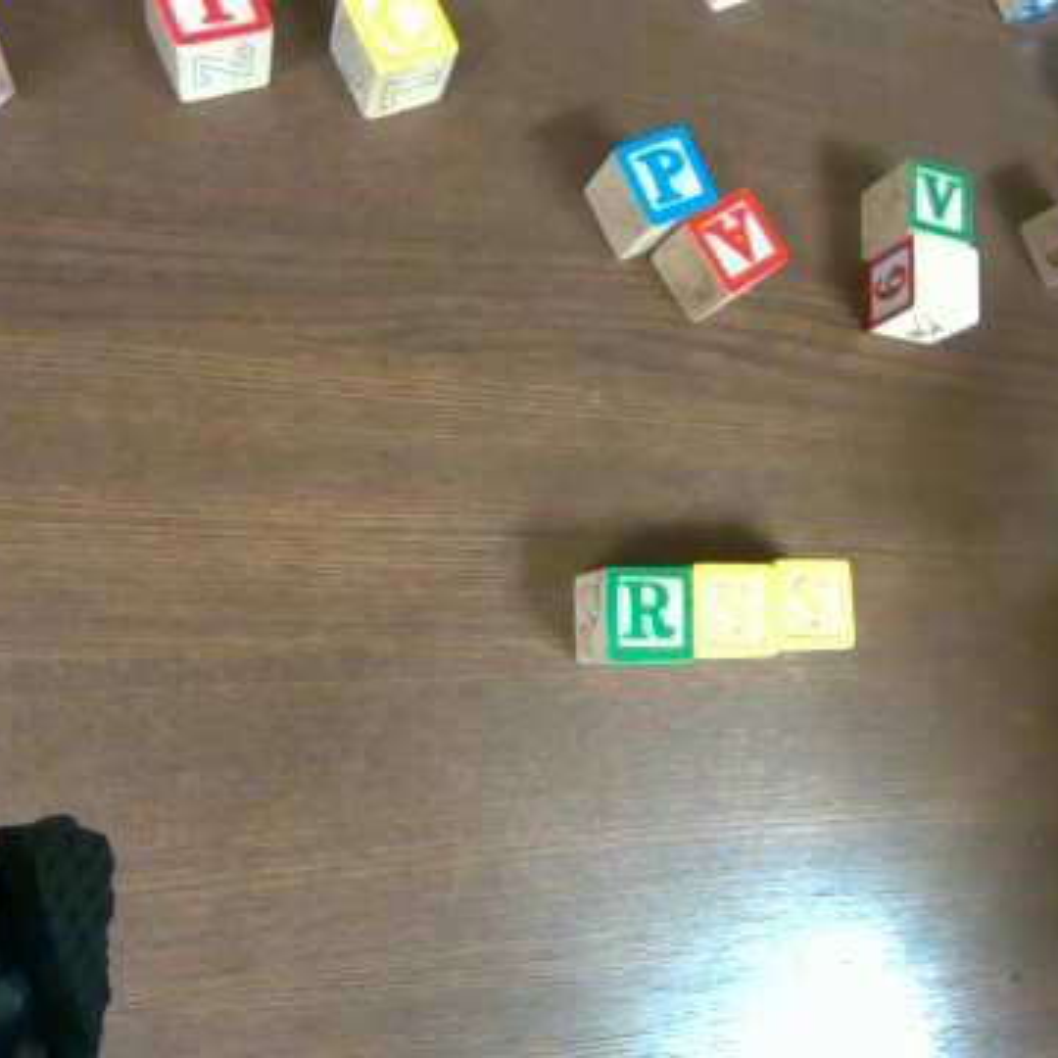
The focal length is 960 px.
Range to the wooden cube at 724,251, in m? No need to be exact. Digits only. 0.33
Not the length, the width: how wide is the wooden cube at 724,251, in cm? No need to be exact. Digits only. 3
